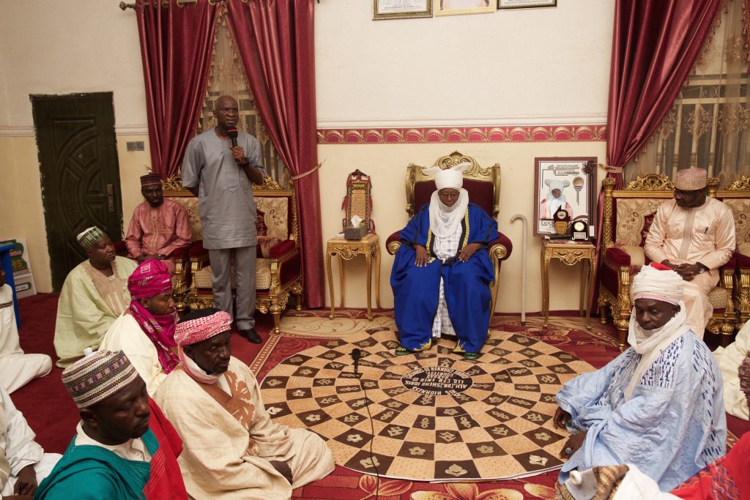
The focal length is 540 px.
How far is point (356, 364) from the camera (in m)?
3.744
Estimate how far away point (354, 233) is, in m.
4.809
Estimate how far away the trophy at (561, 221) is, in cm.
478.9
